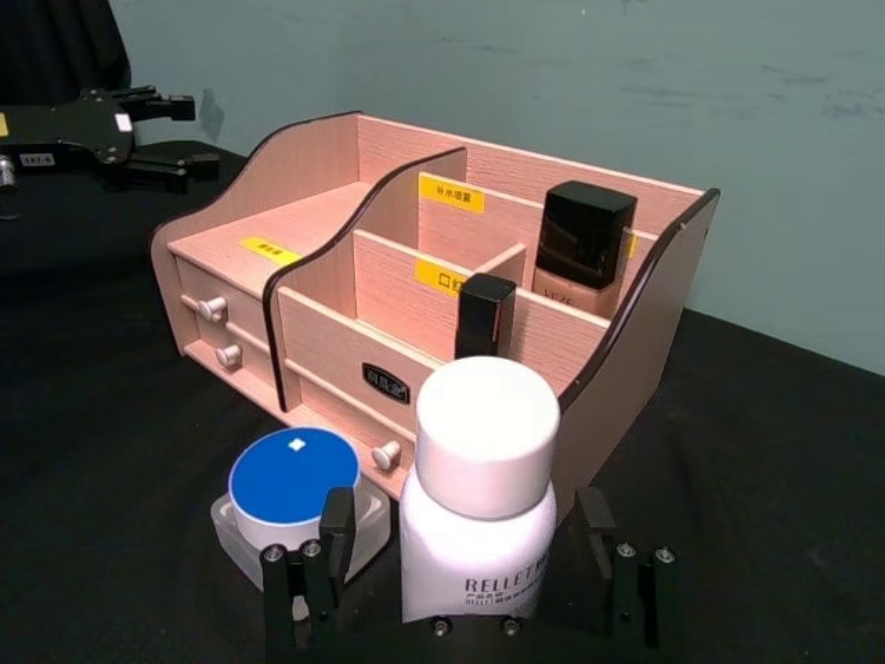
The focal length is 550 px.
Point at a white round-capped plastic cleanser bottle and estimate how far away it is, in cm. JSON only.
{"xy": [476, 513], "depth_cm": 13.2}
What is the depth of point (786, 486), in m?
0.30
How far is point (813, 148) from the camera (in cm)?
36.9
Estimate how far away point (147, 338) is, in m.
0.40
